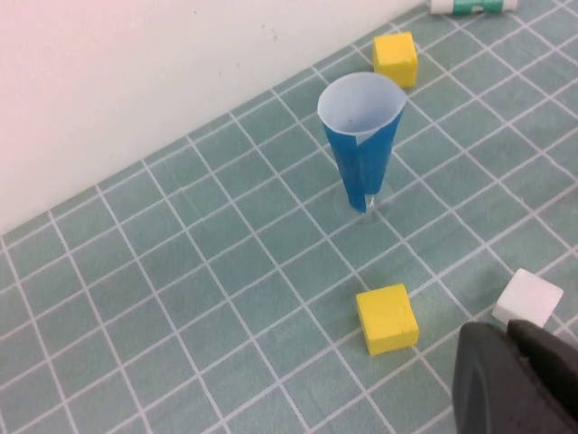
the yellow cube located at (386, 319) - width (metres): 0.04
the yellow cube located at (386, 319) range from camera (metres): 0.40
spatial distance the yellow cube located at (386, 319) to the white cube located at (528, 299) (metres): 0.10
